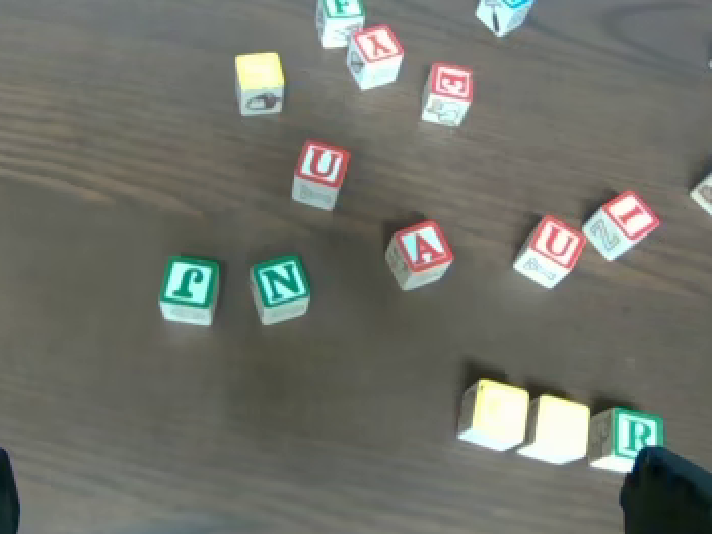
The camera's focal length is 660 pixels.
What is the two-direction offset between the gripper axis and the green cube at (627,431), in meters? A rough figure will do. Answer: right 0.18 meters, down 0.18 meters
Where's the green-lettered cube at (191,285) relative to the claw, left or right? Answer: left
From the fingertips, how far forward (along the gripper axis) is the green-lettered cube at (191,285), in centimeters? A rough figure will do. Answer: 26 centimeters
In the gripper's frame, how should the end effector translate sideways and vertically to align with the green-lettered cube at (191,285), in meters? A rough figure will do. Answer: left 0.07 meters, down 0.11 meters
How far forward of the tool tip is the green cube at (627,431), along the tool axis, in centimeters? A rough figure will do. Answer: 22 centimeters
